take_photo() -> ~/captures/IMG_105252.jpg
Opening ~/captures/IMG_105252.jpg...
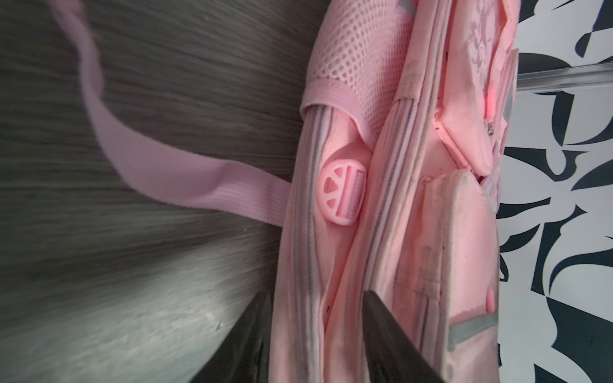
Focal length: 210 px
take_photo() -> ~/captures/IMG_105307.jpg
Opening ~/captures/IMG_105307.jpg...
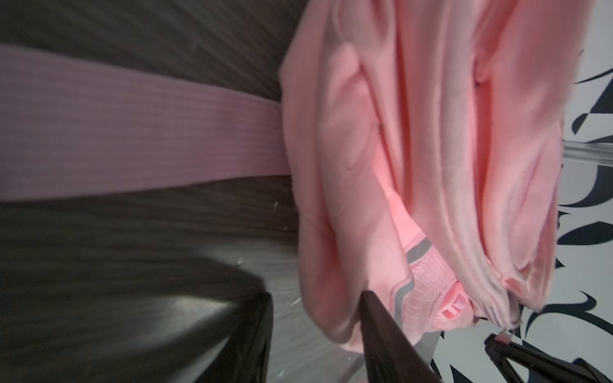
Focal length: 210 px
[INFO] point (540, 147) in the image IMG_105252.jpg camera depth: 520 mm
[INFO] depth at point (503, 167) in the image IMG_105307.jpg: 93 mm
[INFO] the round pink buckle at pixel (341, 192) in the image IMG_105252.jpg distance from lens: 98 mm
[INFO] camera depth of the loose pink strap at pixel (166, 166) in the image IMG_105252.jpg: 90 mm
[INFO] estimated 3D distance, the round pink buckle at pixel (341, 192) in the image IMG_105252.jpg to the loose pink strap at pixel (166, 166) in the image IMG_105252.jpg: 76 mm
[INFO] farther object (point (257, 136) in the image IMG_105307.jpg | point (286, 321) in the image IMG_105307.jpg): point (286, 321) in the image IMG_105307.jpg
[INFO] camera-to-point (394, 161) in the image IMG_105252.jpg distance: 100 mm
